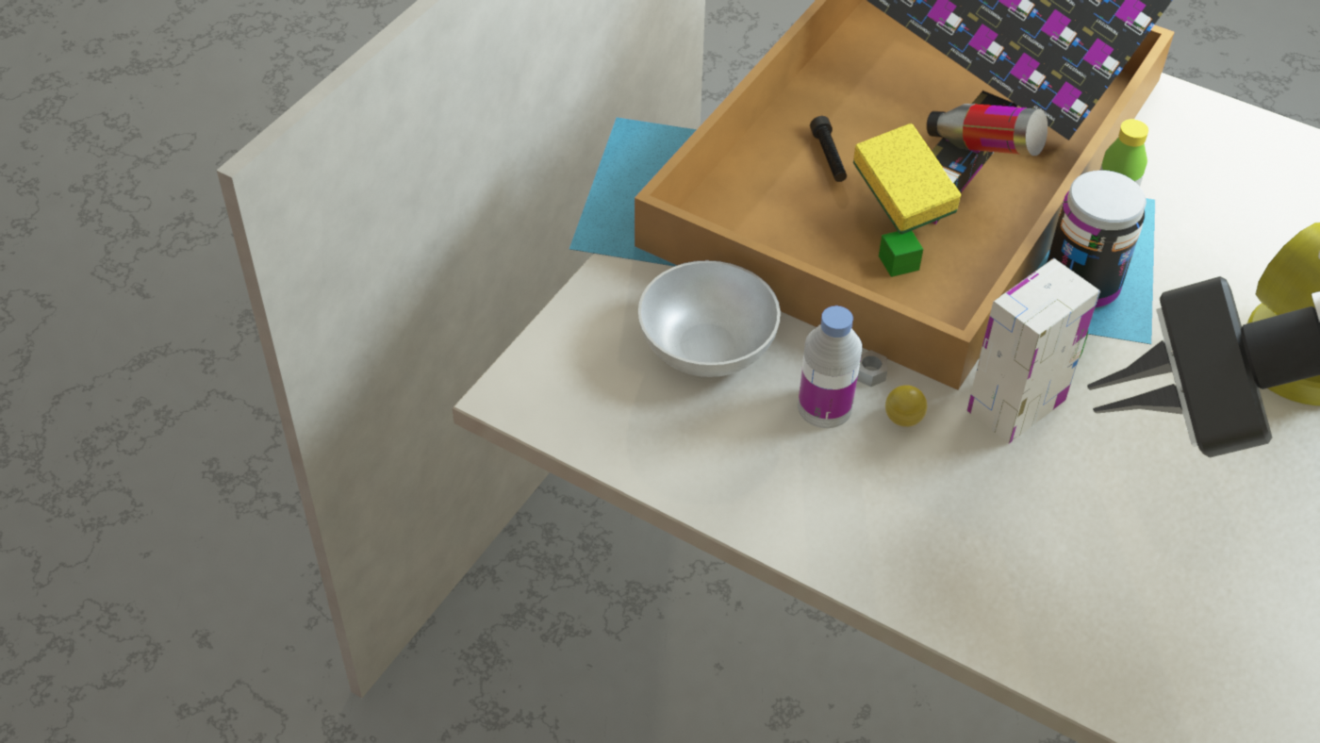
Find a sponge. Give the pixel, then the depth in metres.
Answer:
(906, 178), 1.810 metres

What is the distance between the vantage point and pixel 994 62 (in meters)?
1.92

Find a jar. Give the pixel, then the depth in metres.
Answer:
(1099, 230), 1.705 metres

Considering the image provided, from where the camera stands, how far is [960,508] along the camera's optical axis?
161.6 cm

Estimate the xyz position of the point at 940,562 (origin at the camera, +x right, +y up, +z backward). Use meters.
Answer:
(0.270, -0.184, -1.574)

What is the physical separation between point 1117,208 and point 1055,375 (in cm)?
20.1

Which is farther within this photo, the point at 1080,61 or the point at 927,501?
the point at 1080,61

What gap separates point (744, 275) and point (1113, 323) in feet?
1.33

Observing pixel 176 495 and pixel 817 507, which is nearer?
pixel 817 507

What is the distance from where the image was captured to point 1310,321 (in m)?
1.39

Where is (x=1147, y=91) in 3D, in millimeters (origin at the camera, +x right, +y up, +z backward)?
(598, 343, -2007)

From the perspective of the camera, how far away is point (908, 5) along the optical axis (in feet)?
6.34

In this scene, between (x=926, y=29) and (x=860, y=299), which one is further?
(x=926, y=29)

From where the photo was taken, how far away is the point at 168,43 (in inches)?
132.19

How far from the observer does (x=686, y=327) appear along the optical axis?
69.42 inches

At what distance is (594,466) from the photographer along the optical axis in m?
1.65

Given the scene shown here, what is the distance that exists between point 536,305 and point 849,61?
0.58m

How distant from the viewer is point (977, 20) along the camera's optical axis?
6.283 feet

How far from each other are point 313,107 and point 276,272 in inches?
7.31
